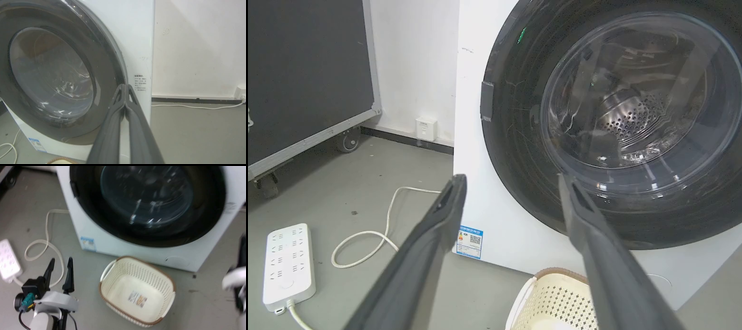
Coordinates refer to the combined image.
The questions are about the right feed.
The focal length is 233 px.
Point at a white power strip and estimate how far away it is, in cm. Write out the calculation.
Position in the image: (289, 267)
Endpoints: (263, 271), (313, 266)
Size in the image = sqrt((313 - 263)**2 + (271 - 266)**2) = 50 px
True size ~ 11.2 cm
Distance = focal length * true size / size in the image = 233 * 11.2 / 50 = 52.2 cm
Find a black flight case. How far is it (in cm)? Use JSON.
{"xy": [284, 71], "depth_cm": 64.2}
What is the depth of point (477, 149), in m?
0.463
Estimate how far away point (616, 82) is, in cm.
38.8
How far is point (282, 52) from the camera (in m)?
0.623
